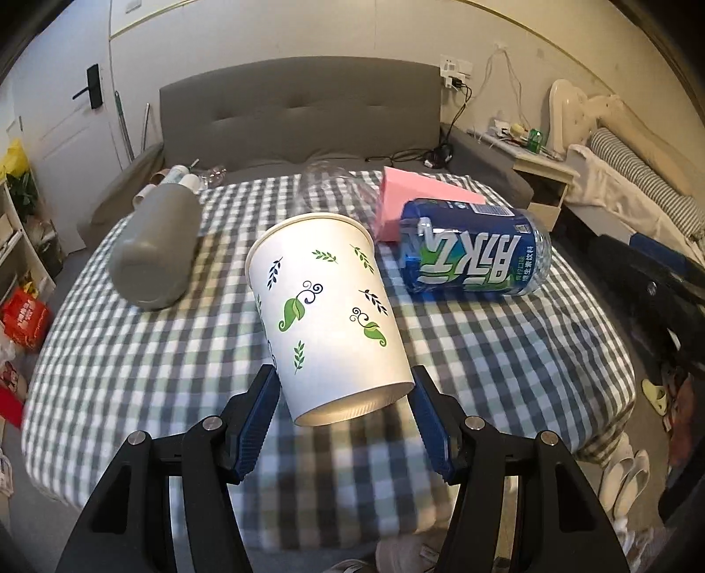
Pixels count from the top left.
Straight-line distance, pixel (386, 142) to pixel (216, 247) (mm)?

Best guess: 958 millimetres.

Which one is closer to the lens, pixel (199, 236) or pixel (386, 142), in this image?

The nearer one is pixel (199, 236).

Pixel (216, 247) vs pixel (305, 296): is the first one nearer the camera?

no

Estimate the camera's range to pixel (565, 303). Answer in mm.

It's about 193 millimetres away.

Does the gap between the lens and pixel (400, 413) exceed 59 millimetres?

yes

